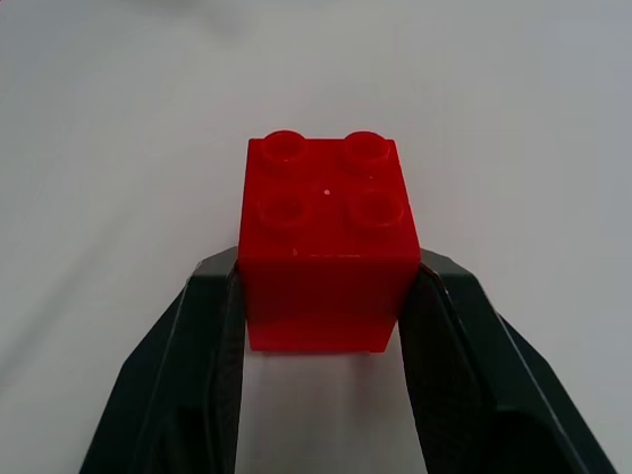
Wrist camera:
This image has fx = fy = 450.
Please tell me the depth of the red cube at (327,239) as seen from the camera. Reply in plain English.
Looks like 7.8 cm.
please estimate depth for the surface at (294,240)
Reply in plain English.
It's roughly 7.8 cm from the lens.
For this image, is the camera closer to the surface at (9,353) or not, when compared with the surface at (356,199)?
No.
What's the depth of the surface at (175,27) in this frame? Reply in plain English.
Around 18.9 cm.
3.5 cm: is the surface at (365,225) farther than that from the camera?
Yes.
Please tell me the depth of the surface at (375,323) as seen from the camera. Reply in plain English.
9.2 cm from the camera.
